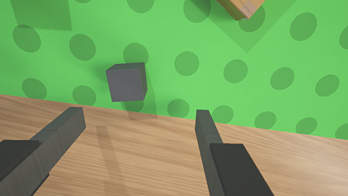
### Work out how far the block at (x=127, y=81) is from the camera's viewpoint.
159 mm.

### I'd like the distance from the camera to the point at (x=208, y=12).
166 mm, roughly.

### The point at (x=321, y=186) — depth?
I'd estimate 256 mm.

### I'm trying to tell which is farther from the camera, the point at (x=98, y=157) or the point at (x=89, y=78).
I think the point at (x=98, y=157).

